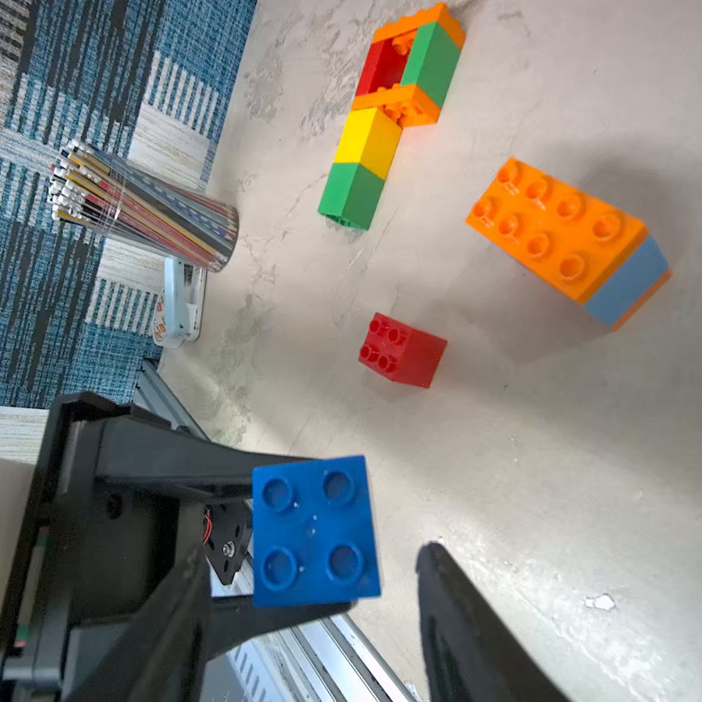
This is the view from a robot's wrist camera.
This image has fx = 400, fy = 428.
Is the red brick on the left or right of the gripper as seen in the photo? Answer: right
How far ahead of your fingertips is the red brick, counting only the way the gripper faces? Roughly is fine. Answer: about 145 millimeters
